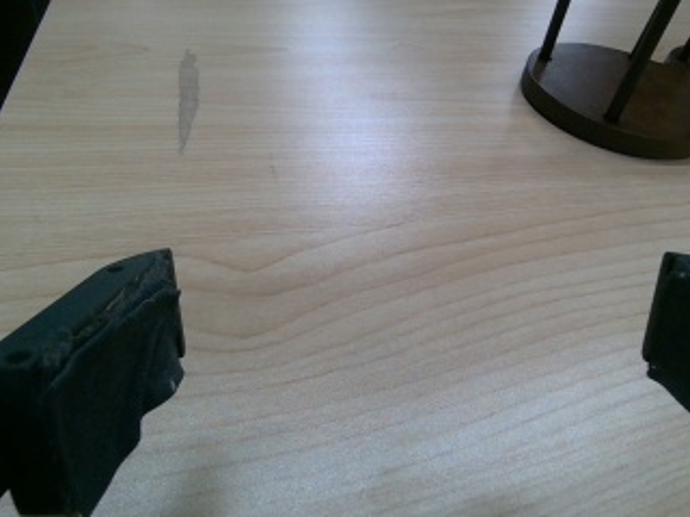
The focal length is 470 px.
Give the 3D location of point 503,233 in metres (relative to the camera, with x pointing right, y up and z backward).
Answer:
(0.060, 0.009, -0.176)

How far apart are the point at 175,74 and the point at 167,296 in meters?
0.19

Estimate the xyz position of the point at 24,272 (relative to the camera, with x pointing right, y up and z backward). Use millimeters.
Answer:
(-96, -4, -144)

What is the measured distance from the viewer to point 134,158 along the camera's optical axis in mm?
185

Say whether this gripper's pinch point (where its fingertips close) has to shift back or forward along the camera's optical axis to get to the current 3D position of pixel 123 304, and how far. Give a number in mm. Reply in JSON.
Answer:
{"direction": "back", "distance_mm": 40}

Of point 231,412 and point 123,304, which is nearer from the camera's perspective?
point 123,304

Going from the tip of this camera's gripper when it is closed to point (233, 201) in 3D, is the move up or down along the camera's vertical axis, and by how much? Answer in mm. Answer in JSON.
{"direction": "up", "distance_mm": 23}

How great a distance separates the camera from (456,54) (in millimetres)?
282

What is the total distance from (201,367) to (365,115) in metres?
0.15

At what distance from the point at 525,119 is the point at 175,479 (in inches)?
8.72

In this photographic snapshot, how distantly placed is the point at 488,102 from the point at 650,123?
79mm

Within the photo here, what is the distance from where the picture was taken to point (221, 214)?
16.9 cm

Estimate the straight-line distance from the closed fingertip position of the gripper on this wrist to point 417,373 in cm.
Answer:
3.7

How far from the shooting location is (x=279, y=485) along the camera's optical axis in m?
0.11

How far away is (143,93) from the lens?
218mm

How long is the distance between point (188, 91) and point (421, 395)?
178 millimetres

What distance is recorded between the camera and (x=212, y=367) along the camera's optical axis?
0.13 meters

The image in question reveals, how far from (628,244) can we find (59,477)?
0.628 feet

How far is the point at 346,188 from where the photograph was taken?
185 millimetres

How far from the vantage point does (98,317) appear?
0.216 ft

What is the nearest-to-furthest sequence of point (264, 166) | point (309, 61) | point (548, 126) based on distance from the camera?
point (264, 166), point (548, 126), point (309, 61)

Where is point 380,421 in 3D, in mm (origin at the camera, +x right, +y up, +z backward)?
(9, -42, -121)

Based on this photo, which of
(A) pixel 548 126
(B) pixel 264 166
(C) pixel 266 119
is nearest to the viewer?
(B) pixel 264 166

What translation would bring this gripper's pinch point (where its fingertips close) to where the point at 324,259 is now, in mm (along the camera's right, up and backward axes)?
(-21, 2, -47)

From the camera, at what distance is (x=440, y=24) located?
0.31 meters

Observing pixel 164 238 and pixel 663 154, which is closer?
pixel 164 238

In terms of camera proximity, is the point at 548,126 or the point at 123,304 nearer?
the point at 123,304
